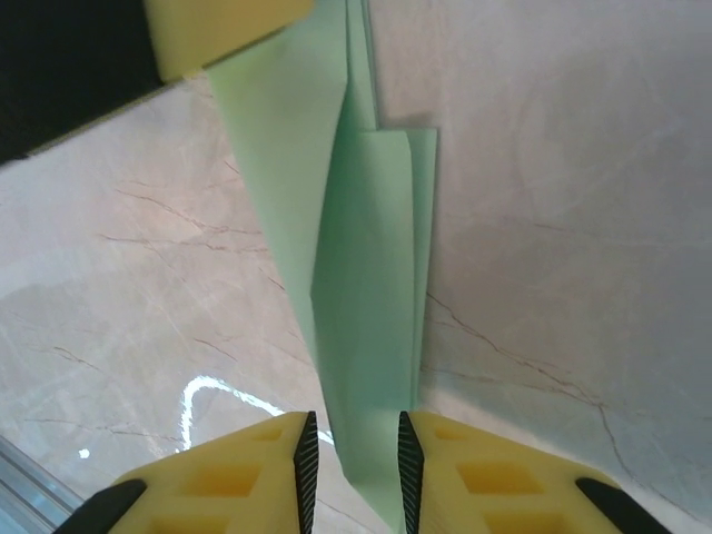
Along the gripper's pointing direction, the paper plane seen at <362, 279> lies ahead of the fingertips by 3 centimetres.
